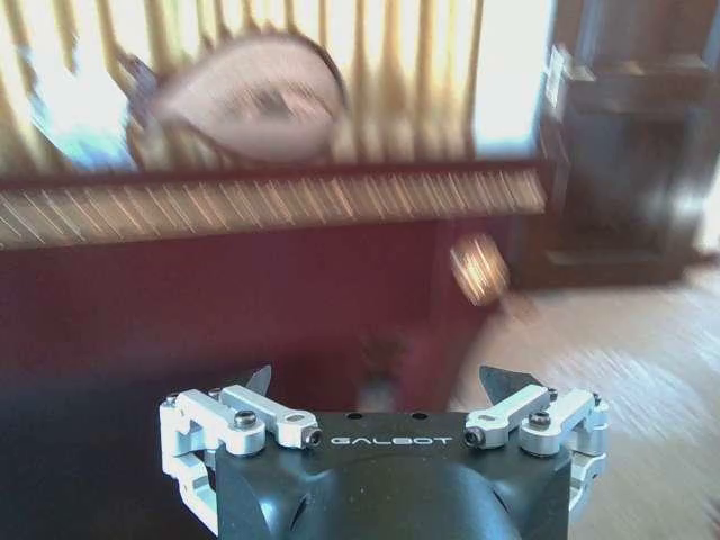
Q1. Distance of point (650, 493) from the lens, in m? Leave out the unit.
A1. 1.01

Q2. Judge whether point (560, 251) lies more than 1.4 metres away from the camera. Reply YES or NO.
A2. YES

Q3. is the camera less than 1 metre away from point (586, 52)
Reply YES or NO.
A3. NO

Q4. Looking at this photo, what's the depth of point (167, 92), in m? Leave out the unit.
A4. 1.66

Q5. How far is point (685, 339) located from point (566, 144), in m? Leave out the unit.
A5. 0.87

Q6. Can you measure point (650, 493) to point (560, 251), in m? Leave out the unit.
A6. 1.13

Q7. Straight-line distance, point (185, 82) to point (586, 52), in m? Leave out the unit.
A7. 1.52

